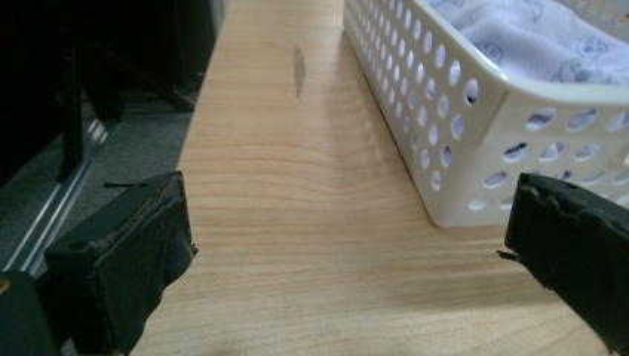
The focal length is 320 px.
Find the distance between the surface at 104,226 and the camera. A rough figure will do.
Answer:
0.06 metres.
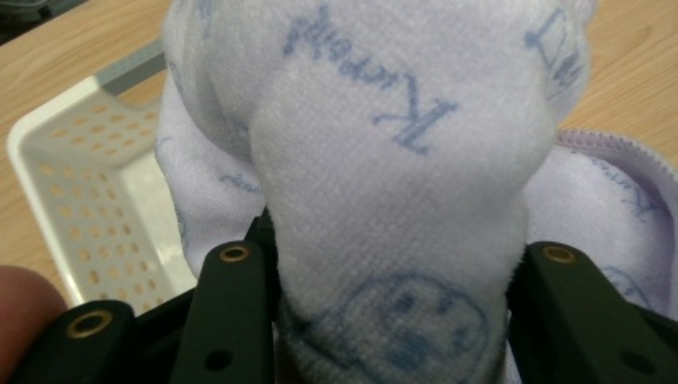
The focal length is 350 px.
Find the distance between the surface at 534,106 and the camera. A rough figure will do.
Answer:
0.06 metres.
